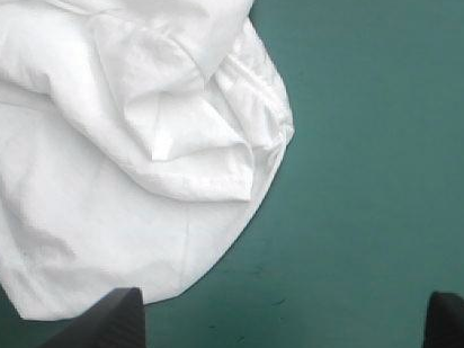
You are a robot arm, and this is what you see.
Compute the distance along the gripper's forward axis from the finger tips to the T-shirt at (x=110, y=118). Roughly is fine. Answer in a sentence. For the fingertips to be even with the T-shirt, the arm must advance 0.23 metres.
